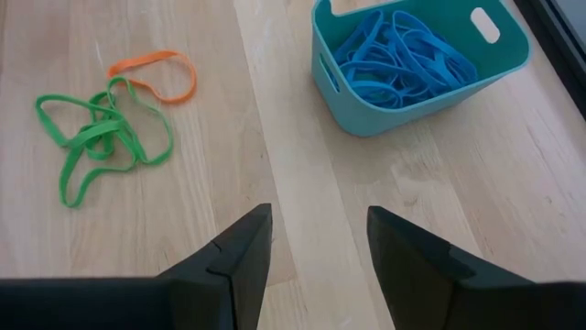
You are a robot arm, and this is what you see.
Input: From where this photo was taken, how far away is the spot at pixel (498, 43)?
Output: 23.5 centimeters
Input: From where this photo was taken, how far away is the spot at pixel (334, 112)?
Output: 23.3 centimeters
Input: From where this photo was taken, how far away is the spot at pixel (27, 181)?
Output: 20.2 centimeters
